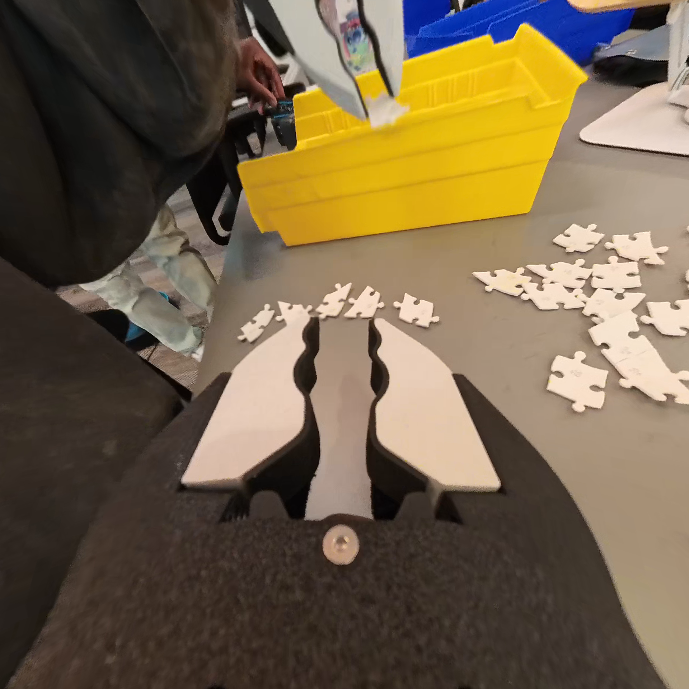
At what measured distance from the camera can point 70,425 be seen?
0.593 feet

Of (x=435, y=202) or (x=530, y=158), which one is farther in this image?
(x=435, y=202)

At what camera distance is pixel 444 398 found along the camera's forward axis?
0.277ft

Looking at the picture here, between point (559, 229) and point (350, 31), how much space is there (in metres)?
0.704

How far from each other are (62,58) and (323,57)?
0.681ft

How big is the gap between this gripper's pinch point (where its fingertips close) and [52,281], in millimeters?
292

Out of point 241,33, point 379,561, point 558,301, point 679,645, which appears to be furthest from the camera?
point 241,33

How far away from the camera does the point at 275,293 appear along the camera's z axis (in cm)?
31.0

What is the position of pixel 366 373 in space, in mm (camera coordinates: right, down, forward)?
(17, 22, 220)

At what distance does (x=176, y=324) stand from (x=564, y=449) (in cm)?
115.2

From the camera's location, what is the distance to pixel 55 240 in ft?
0.819

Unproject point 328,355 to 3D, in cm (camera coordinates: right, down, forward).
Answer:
(-1.3, 0.9, 24.0)

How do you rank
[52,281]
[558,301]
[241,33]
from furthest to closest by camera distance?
[241,33], [52,281], [558,301]

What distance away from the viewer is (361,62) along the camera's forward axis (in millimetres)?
664

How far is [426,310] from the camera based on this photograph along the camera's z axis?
0.785 feet

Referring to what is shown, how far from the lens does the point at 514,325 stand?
8.37 inches

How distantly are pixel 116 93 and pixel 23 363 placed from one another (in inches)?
8.94

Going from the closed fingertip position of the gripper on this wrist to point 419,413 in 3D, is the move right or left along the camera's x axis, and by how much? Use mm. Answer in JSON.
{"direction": "right", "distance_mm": 21}

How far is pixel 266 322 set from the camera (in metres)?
0.282

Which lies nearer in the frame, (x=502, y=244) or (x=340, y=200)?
(x=502, y=244)

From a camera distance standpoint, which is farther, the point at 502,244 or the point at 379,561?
the point at 502,244

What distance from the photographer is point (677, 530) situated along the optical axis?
0.129 m

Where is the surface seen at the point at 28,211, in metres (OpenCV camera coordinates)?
(-0.241, -0.101, 0.220)

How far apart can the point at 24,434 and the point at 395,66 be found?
1.011 feet

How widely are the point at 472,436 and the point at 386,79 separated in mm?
226

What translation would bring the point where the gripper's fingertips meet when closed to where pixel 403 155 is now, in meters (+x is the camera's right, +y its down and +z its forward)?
(0.052, -0.153, 0.107)

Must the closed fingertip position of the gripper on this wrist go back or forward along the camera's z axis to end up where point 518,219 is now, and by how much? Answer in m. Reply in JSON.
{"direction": "forward", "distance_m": 0.139}
